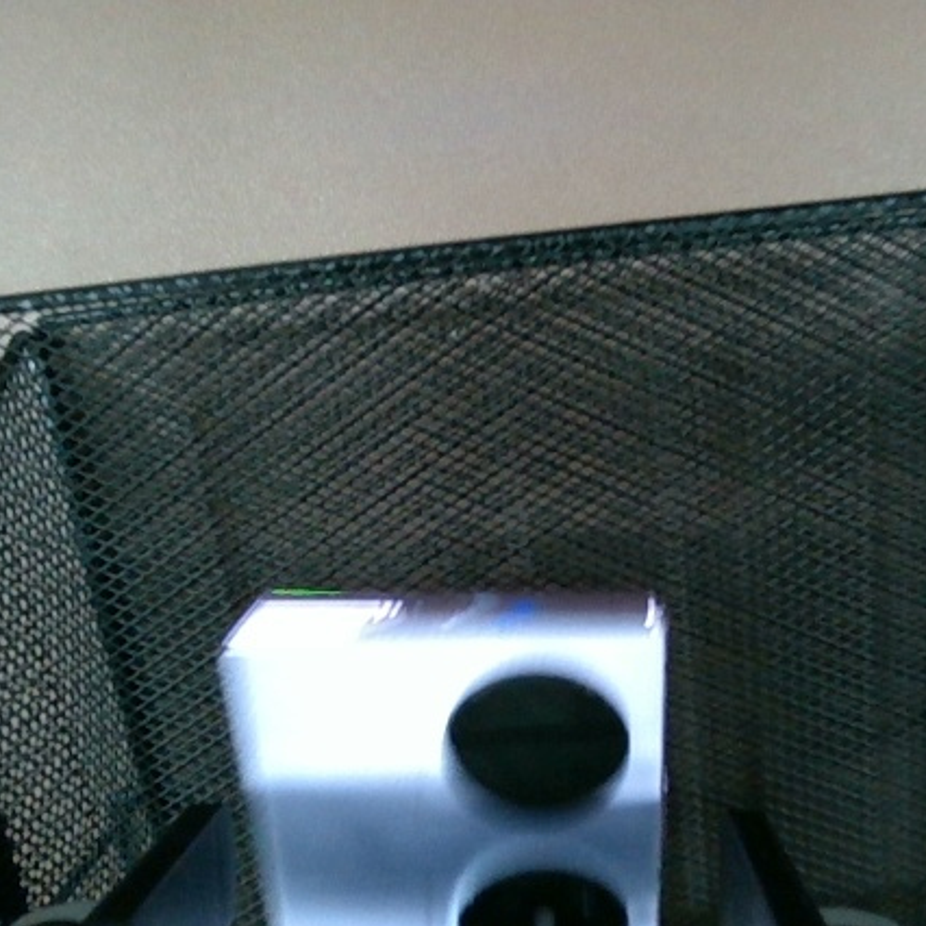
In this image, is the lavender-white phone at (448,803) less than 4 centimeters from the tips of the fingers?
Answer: yep
